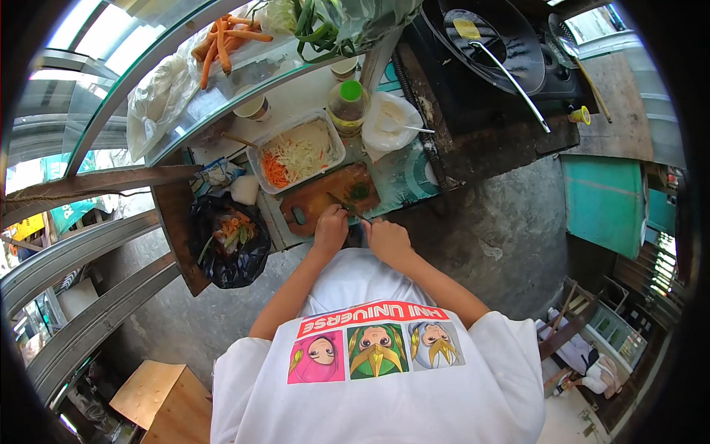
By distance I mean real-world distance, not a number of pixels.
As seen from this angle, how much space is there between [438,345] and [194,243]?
1.824 feet

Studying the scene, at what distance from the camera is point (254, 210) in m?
0.529

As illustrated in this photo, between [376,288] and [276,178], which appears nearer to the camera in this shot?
[376,288]

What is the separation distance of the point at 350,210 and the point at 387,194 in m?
0.103

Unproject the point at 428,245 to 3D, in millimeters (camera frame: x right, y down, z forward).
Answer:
(513, 107, 1359)

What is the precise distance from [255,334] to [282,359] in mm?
142

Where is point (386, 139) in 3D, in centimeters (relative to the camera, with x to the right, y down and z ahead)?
(8.4, -18.3, 43.8)

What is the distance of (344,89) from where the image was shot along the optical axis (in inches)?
10.98

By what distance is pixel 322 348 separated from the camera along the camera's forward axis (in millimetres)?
240

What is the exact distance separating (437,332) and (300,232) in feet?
1.328

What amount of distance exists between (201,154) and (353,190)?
1.340 ft

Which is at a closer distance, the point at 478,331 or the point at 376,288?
the point at 478,331

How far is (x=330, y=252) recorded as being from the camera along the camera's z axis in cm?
46.5

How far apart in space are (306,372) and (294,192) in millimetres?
409

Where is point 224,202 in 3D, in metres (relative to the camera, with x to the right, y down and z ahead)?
(-0.301, -0.066, 0.506)

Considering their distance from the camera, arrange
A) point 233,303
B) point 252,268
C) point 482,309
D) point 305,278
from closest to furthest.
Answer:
point 482,309 → point 305,278 → point 252,268 → point 233,303

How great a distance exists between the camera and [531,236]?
1.359m

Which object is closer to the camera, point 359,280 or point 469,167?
point 359,280

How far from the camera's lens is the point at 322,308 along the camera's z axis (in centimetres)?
39.7

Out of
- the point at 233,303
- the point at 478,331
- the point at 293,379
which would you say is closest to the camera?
the point at 293,379

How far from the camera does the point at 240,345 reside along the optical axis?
29.0 cm

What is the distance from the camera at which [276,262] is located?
1.372 m

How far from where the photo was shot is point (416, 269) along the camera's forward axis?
397 mm
